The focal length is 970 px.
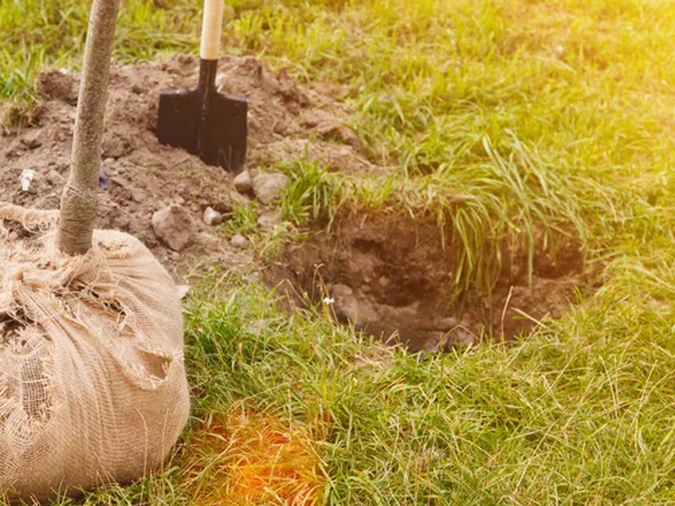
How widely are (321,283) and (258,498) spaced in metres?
1.01

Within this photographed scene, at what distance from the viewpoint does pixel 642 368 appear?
277 cm

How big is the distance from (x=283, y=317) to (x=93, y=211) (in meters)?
0.74

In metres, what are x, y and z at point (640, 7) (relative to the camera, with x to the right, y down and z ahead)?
(1.51, -1.22, 4.84)

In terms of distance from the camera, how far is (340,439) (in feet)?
7.74

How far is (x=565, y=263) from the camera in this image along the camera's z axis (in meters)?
3.49

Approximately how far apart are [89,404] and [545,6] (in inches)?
141

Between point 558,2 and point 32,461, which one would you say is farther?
point 558,2

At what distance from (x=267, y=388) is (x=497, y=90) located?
2086 millimetres

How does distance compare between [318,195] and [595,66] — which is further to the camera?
[595,66]

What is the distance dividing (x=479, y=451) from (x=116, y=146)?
165cm

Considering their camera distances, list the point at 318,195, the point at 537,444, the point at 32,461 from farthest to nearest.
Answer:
the point at 318,195 > the point at 537,444 > the point at 32,461

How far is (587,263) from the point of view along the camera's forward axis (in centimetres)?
339

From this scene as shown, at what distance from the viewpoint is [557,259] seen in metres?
3.49

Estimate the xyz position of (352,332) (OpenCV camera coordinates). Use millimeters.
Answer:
(43, 230, 2816)

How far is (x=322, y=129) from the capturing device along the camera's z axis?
3722 mm

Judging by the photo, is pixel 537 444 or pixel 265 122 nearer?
pixel 537 444

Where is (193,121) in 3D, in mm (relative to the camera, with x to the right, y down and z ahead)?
(-506, -464, 3401)

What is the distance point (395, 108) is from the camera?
3909 millimetres

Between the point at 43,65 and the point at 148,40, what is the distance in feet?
2.03

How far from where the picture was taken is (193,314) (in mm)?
2657

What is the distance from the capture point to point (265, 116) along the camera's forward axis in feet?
12.1

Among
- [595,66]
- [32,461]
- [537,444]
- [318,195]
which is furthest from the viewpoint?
[595,66]
